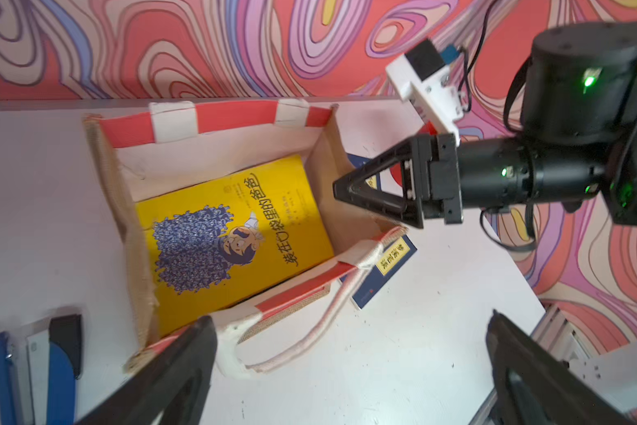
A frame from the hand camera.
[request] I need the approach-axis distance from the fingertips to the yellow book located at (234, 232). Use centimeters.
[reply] 21.8 cm.
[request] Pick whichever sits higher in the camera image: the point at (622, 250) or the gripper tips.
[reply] The point at (622, 250).
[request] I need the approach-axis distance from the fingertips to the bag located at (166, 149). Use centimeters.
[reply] 18.9 cm.
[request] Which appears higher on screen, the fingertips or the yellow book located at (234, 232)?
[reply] The yellow book located at (234, 232).
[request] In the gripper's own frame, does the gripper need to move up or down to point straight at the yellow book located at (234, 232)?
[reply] Down.
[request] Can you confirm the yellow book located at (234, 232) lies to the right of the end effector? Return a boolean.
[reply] False
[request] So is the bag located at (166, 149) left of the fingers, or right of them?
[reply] Left.
